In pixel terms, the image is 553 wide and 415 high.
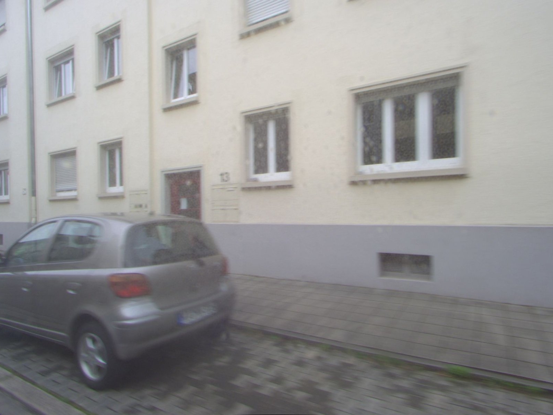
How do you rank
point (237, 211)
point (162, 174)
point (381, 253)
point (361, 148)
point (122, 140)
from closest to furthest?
point (381, 253) < point (361, 148) < point (237, 211) < point (162, 174) < point (122, 140)

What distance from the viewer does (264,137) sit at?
30.2ft

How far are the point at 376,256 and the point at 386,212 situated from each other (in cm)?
73

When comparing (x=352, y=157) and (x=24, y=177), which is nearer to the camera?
(x=352, y=157)

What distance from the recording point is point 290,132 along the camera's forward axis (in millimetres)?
6476

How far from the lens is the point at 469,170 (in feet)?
16.3

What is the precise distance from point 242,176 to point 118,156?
15.5 feet

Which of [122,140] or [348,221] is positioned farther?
[122,140]

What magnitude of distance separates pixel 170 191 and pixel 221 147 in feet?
7.17

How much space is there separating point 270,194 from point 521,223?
4125mm

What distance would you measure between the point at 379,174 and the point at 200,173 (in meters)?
4.37

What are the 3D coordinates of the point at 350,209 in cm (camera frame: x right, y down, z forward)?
(130, 3, 595)

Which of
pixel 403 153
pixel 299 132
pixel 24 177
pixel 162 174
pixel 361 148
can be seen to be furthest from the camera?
pixel 24 177

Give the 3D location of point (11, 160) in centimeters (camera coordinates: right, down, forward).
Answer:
(-989, -169, 1269)

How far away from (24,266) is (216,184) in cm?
439

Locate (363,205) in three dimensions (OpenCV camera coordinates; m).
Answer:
(1.50, -0.03, 5.85)

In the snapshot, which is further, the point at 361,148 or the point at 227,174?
the point at 227,174

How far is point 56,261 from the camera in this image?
3451 millimetres

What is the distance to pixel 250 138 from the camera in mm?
7257

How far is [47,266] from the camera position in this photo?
131 inches

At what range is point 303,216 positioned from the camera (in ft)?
21.2

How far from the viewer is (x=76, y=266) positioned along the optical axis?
3.08 meters

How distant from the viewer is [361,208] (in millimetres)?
5854
